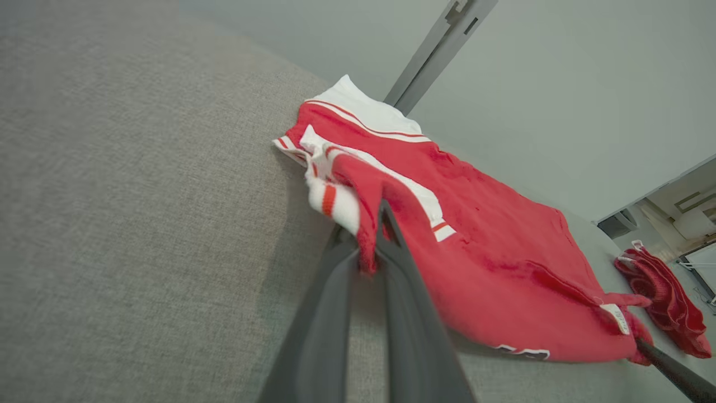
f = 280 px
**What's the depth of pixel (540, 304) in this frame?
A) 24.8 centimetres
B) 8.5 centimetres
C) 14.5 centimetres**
A

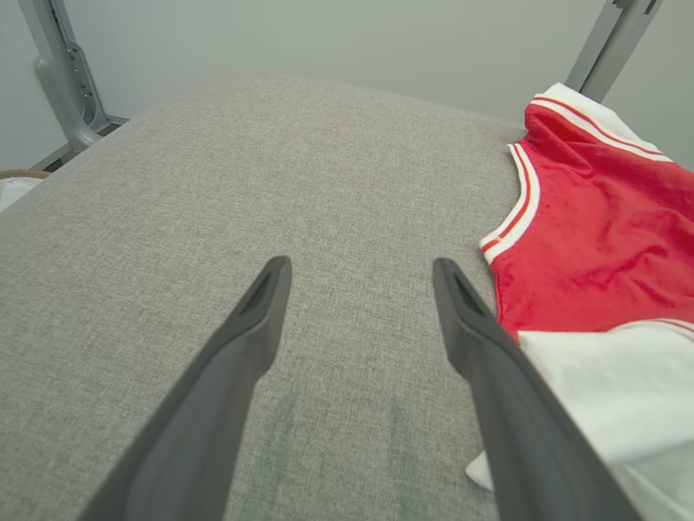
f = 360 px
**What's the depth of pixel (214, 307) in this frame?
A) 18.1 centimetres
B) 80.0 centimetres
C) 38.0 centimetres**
A

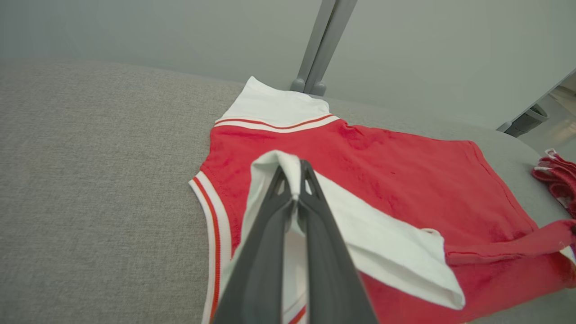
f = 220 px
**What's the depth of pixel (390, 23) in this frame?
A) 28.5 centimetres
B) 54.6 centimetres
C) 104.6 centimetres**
B

